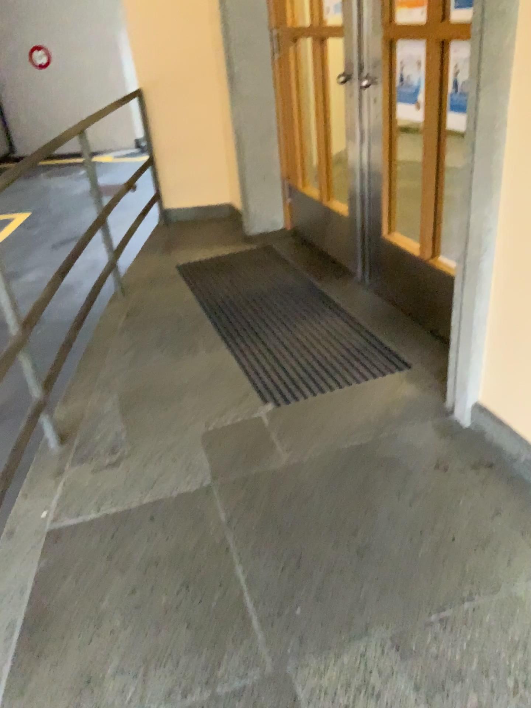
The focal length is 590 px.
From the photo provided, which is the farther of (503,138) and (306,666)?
(503,138)

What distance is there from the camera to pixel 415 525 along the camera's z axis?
1.70 m

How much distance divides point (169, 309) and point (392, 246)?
1.20 m

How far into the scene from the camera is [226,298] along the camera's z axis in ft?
10.5

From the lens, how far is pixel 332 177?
323cm

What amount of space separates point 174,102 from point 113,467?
299 cm

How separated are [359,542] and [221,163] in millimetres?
3329

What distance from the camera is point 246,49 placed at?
359 cm

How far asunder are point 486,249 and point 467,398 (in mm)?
541

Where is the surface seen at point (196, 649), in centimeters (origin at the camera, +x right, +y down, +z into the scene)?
(-16, 74, 143)

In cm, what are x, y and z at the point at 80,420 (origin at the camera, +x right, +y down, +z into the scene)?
(-72, 29, 231)

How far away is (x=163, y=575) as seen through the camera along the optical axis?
1.64 meters

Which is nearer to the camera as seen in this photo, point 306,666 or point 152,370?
point 306,666

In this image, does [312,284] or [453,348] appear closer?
[453,348]

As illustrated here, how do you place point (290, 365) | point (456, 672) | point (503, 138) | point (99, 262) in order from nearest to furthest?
point (456, 672) → point (503, 138) → point (290, 365) → point (99, 262)

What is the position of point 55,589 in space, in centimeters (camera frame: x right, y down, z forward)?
(-58, 67, 163)

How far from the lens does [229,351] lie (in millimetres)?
2682

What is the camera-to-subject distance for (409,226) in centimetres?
385

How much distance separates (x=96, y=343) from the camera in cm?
290

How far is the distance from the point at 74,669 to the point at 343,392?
1318 mm

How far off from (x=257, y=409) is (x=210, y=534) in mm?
623

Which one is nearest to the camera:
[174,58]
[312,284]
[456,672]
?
[456,672]

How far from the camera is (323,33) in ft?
9.80
